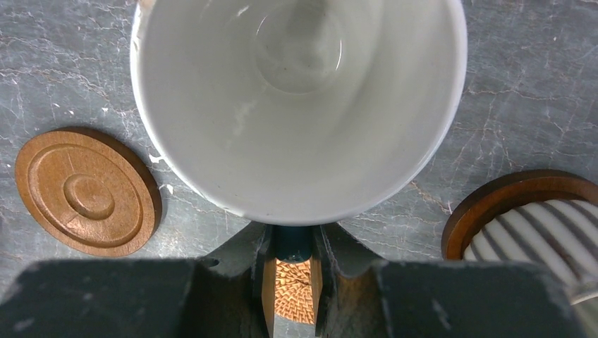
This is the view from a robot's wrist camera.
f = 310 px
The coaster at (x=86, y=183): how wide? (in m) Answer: The coaster at (x=86, y=183): about 0.109 m.
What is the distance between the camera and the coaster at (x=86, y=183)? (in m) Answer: Close to 0.229 m.
